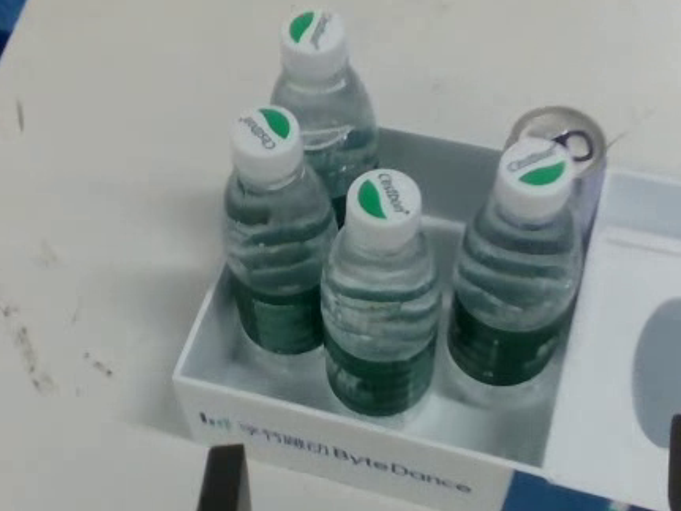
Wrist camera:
The box near 526,469 stays put; if you carried the bottle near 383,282 there, would you move it right or left across the image?
a) left
b) right
b
From this view, does the bottle appear wider than 9 centimeters?
a) Yes
b) No
b
Starting from the bottle, which way in the image do you go to reach the box near 526,469: up or down?
a) down
b) up
a
